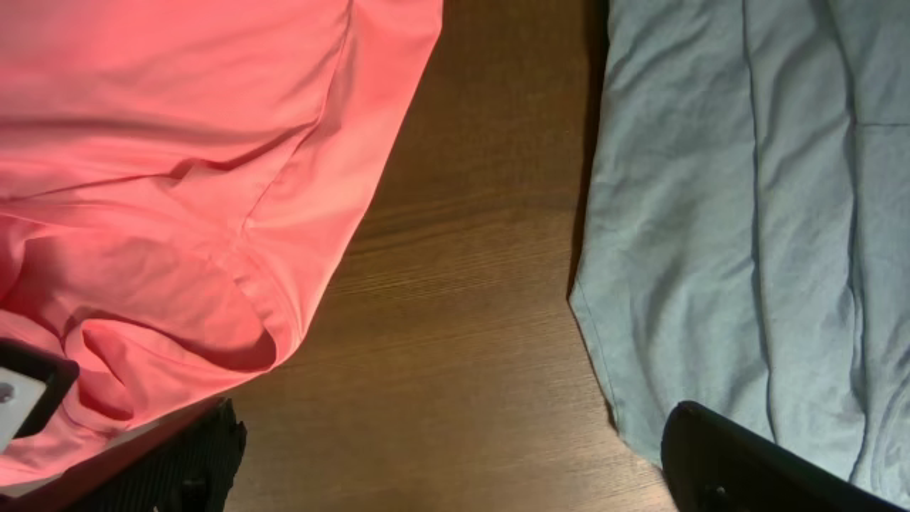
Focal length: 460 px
up or down in the cam view to aim at the pink fabric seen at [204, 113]
up
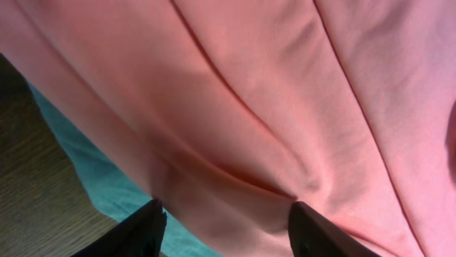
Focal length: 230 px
up or down in the cam view to aim at the pink fabric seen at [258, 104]
up
